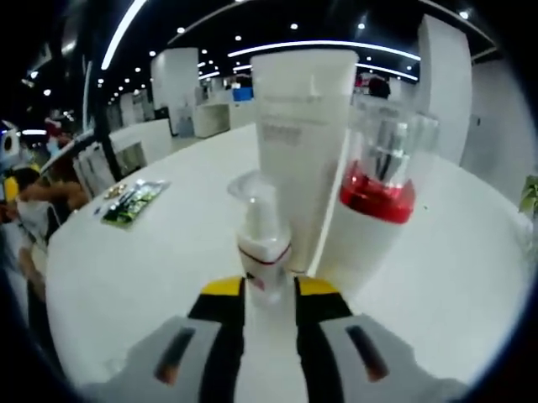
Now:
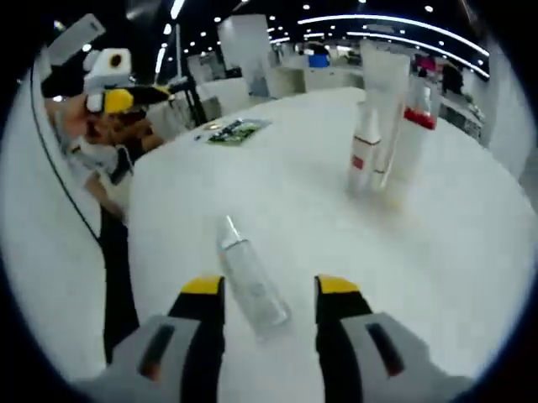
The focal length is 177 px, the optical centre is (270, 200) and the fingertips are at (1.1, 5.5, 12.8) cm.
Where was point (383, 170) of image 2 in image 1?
[306, 264]
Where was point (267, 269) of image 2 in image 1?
out of view
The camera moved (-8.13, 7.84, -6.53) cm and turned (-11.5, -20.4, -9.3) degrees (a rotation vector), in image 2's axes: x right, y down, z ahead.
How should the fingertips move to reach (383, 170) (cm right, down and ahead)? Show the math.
Match in image 1: (306, 264)
Lens distortion: too large to triangulate
Depth by eye ~ 19.6 cm
Right of the camera ~ 15.0 cm
Down from the camera ~ -4.0 cm
From the fingertips = (right, down, depth) - fingertips = (15.0, -4.0, 19.6) - (1.1, 5.5, 12.8) = (13.9, -9.5, 6.8) cm
If I closed now, would that point be between the fingertips? no
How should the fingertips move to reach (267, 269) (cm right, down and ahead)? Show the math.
Match in image 1: out of view, so can't triangulate
Depth by eye ~ 17.1 cm
Right of the camera ~ -0.3 cm
Down from the camera ~ 7.1 cm
From the fingertips = (right, down, depth) - fingertips = (-0.3, 7.1, 17.1) - (1.1, 5.5, 12.8) = (-1.4, 1.6, 4.3) cm
If I closed now, would that point be between the fingertips? no
